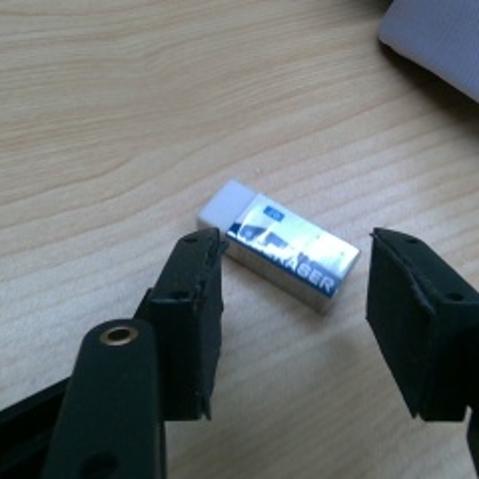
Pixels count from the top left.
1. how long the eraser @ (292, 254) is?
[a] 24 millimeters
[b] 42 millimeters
b
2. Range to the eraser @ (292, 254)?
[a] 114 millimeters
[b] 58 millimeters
a
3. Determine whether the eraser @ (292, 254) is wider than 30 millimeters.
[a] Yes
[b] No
b
